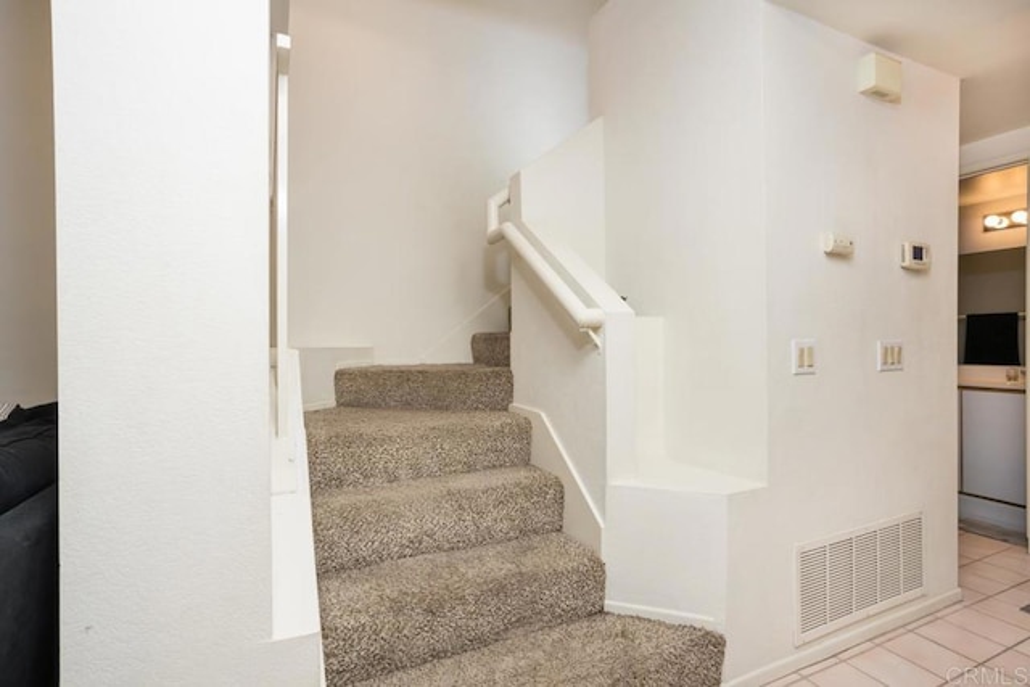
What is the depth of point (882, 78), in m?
1.97
